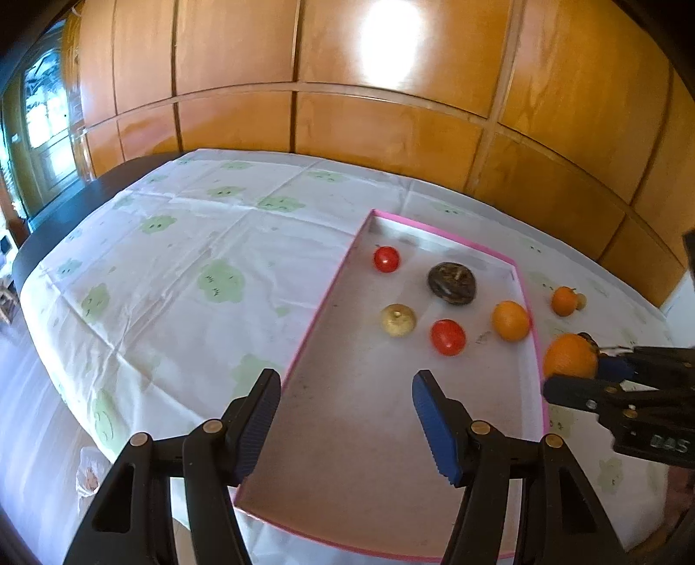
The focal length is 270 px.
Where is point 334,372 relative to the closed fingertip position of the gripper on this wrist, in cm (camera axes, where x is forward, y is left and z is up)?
(5.4, 0.7, -1.4)

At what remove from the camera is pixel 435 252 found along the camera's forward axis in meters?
0.30

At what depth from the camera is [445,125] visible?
38.1cm

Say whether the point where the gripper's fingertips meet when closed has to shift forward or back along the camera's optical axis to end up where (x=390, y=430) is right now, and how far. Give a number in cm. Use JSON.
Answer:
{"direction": "forward", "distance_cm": 3.0}

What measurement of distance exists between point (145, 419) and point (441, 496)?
211 millimetres

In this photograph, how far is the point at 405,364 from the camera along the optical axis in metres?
0.20

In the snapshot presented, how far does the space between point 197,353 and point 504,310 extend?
265mm

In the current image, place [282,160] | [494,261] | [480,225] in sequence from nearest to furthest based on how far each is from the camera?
[494,261] < [480,225] < [282,160]

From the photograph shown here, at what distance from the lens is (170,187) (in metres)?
0.38

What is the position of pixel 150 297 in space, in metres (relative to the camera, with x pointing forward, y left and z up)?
(0.214, 0.194, 0.006)

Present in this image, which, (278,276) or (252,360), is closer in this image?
(252,360)

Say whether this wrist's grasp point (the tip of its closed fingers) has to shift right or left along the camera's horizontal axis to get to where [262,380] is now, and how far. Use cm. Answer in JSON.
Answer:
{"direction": "left", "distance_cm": 3.3}

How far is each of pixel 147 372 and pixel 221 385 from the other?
68 mm

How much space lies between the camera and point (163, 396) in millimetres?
154

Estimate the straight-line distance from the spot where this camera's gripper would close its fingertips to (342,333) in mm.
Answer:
77

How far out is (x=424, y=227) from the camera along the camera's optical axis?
11.22 inches

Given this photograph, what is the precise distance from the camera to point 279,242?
11.11 inches

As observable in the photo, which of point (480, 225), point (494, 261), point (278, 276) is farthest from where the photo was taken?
point (480, 225)

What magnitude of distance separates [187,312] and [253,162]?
0.38 metres

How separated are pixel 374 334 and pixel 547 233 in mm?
503

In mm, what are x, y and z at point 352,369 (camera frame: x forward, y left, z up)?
(188, -5, -48)

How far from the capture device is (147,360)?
0.557 feet

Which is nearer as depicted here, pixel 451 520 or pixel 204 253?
pixel 451 520

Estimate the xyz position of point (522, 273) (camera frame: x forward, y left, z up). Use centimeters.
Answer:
(31.1, -24.8, 4.1)

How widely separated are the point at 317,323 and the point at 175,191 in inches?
15.40

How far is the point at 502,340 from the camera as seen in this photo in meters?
0.22

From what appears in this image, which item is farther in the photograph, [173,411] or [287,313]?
[287,313]
